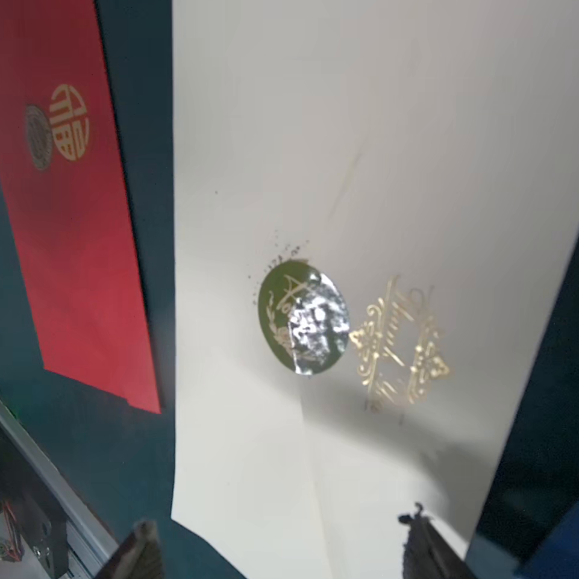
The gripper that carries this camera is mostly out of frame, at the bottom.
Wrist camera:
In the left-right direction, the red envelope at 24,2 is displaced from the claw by ten centimetres left.
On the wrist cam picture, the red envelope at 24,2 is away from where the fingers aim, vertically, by twelve centimetres up.
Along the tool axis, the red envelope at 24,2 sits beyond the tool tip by thirteen centimetres.
